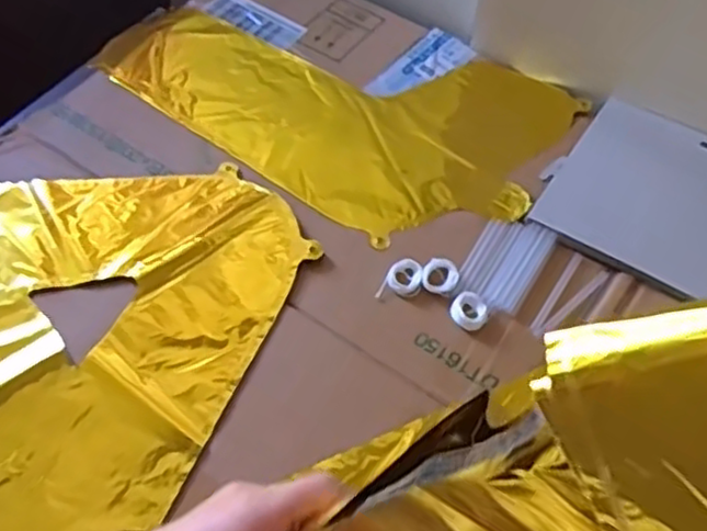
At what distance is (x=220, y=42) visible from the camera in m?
0.719

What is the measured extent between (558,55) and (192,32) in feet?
1.106

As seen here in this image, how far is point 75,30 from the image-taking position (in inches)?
45.17

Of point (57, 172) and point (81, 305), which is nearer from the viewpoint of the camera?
point (81, 305)

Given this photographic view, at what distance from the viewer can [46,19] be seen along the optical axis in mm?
1099

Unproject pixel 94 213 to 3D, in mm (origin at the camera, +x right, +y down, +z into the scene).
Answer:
(-202, -40, 589)

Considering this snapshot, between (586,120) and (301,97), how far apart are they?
0.810 ft

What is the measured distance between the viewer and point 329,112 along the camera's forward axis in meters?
0.671

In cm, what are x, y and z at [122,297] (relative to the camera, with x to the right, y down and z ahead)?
(-16.9, 2.4, 55.0)

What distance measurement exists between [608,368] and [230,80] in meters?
0.559

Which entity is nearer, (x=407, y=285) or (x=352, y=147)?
(x=407, y=285)

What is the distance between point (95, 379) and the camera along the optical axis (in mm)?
511

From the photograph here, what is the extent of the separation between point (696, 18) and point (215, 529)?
1.906ft

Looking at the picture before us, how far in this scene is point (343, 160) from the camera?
2.080 feet

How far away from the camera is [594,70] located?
705mm

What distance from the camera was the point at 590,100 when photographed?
2.303 ft

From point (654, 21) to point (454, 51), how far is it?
169 mm

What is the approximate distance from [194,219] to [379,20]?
292 millimetres

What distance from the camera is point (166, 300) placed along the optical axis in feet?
1.806

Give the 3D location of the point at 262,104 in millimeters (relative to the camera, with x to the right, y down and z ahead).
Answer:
(-81, -140, 676)

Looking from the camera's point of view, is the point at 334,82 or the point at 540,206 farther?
the point at 334,82

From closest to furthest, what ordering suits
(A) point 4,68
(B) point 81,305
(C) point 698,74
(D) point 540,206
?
(B) point 81,305 → (D) point 540,206 → (C) point 698,74 → (A) point 4,68

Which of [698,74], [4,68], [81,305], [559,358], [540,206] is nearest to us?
[559,358]
